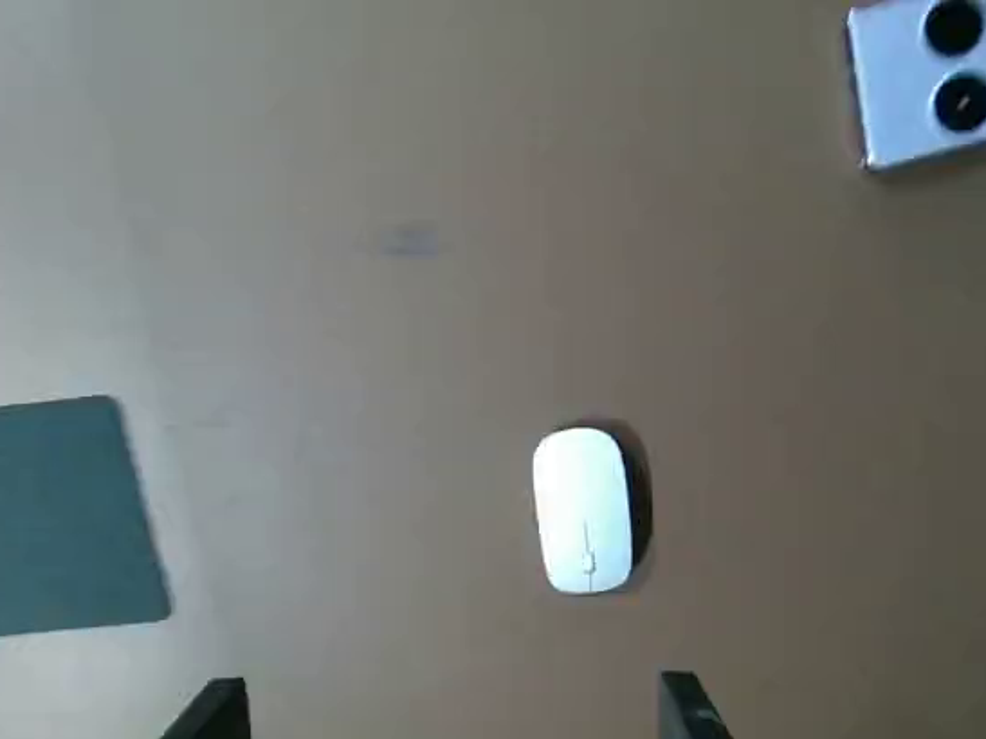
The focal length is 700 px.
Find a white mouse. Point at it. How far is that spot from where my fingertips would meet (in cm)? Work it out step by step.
Where the fingertips would meet: at (459, 680), depth ≈ 15.6 cm
White mouse: at (577, 464), depth ≈ 44.8 cm
Forward = object depth - fingertip depth = 44.8 - 15.6 = 29.2 cm
Right of the fingertips ≈ 5.9 cm
Down from the fingertips ≈ -3.6 cm
Straight-line distance = √(forward² + right² + down²) = √(29.2² + 5.9² + (-3.6)²) = 30.0 cm
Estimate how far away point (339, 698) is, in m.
0.502
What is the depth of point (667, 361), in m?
0.439
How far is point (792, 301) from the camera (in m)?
0.427
